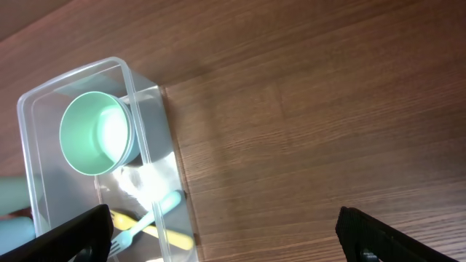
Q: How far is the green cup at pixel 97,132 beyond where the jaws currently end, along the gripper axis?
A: ~27 centimeters
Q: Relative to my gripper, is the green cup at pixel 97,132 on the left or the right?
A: left
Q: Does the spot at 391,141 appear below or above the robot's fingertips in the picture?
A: above
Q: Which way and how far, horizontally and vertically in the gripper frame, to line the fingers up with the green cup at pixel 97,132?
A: left 22 centimeters, then down 9 centimeters
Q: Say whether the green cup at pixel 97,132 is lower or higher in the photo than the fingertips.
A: higher
